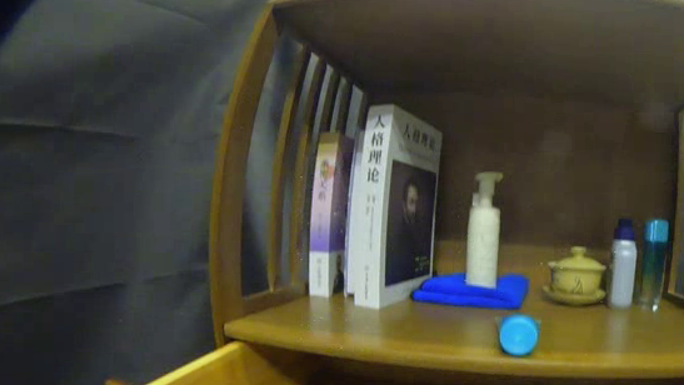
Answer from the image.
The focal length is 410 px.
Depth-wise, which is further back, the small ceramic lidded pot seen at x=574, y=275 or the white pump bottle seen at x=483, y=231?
the white pump bottle
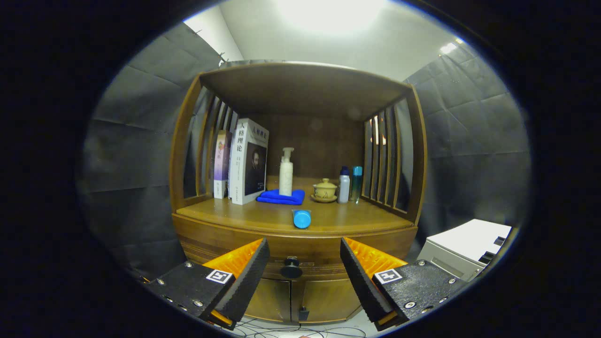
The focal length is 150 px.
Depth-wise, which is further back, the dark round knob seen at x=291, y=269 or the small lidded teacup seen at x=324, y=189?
the small lidded teacup
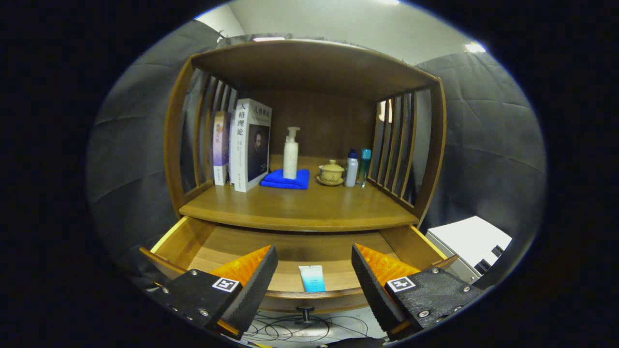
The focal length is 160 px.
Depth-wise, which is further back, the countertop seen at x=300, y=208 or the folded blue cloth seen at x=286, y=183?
the folded blue cloth
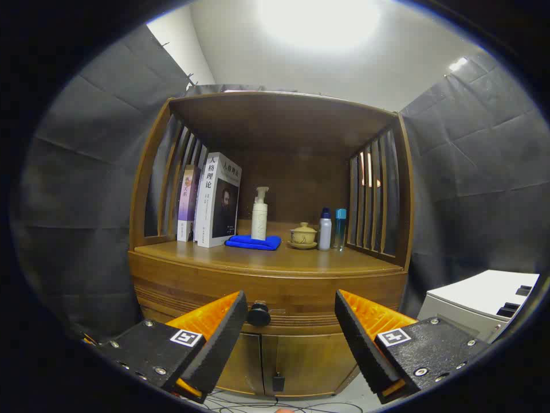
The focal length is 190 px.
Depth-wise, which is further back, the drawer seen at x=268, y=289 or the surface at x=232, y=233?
the surface at x=232, y=233
